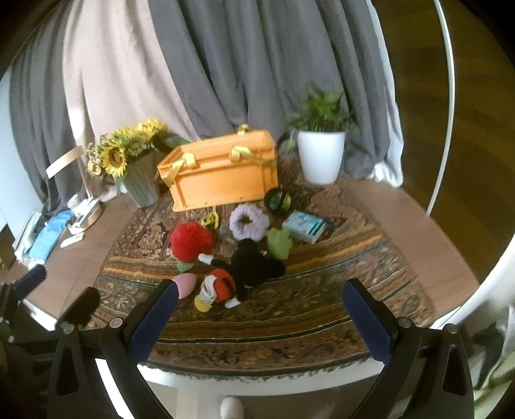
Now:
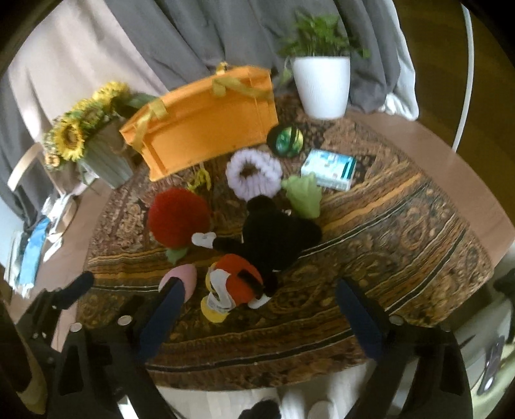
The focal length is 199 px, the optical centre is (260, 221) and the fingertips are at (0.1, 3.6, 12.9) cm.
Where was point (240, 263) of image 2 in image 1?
[224, 274]
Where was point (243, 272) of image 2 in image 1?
[225, 279]
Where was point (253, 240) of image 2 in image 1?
[236, 265]
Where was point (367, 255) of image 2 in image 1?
[314, 289]
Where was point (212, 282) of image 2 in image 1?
[205, 282]
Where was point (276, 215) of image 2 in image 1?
[254, 253]
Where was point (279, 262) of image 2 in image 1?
[250, 281]
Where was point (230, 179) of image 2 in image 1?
[231, 223]
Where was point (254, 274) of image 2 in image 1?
[232, 283]
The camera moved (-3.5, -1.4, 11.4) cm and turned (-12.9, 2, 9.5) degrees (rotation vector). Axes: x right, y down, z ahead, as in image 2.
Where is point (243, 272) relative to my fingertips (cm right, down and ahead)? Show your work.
Match in image 1: (225, 279)
Lens distortion: too large to triangulate
Depth by eye ≈ 15.3 cm
Right of the camera = (x − centre x) × depth / focal length = (243 − 260) × 15.3 / 199 = -1.3 cm
Down from the camera = (y − centre y) × depth / focal length = (272 − 221) × 15.3 / 199 = 3.9 cm
Offset = (right, down, depth) − fingertips = (-1.3, 3.9, 15.3) − (0.1, 3.6, 12.9) = (-1.4, 0.3, 2.4) cm
Between the fingers? no
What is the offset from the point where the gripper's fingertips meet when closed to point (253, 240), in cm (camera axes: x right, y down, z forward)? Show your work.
Match in image 1: (236, 265)
Lens distortion: small
Corrected for the turn = (236, 265) rotated by (12.9, -2, -9.5) degrees = (233, 224)
Shift in x = 233 − 253 = -20 px
Pixels from centre = 233 − 260 = -27 px
Depth = (focal length × move right − pixels from centre × move ahead) / shift = (199 × (-3.5) − (-27) × 11.4) / (-20) = (-696.5 − (-307.8)) / (-20) = -388.7 / (-20) = 19.4 cm
Right of the camera = (x − centre x) × depth / focal length = (253 − 260) × 19.4 / 199 = -0.7 cm
Down from the camera = (y − centre y) × depth / focal length = (240 − 221) × 19.4 / 199 = 1.9 cm
Offset = (right, down, depth) − fingertips = (-0.7, 1.9, 19.4) − (0.1, 3.6, 12.9) = (-0.8, -1.7, 6.5) cm
Between the fingers? no
